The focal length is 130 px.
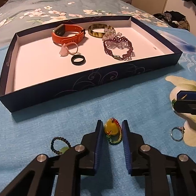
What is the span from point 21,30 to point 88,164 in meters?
0.52

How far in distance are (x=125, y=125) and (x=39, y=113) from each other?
0.316ft

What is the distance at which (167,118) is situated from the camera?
0.458 feet

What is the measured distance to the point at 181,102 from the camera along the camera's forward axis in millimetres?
132

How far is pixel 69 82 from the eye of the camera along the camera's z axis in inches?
5.46

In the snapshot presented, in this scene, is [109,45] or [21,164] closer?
[21,164]

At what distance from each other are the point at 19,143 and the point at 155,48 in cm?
29.3

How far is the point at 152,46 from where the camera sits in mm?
246

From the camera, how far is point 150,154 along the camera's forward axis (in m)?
0.07

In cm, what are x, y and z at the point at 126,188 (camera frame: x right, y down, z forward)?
(2.4, 8.4, 9.3)

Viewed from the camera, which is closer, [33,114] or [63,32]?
[33,114]

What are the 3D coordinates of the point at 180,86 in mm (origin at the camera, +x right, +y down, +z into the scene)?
(133, -18, 173)

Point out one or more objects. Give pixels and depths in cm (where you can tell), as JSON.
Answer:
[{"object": "tortoise bangle", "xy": [100, 30]}, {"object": "dark beaded bracelet", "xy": [58, 145]}, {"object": "pink charm ring", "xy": [67, 49]}, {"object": "dark blue tray", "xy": [77, 81], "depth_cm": 14.2}, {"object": "purple beaded bracelet", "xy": [118, 47]}, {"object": "silver ring", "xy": [177, 133]}]

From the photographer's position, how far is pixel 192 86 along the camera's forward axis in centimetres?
17.3

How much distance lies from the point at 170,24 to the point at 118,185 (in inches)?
66.91

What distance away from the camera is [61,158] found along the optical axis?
0.07 meters

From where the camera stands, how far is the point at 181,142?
0.12 meters

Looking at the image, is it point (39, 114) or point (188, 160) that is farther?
point (39, 114)
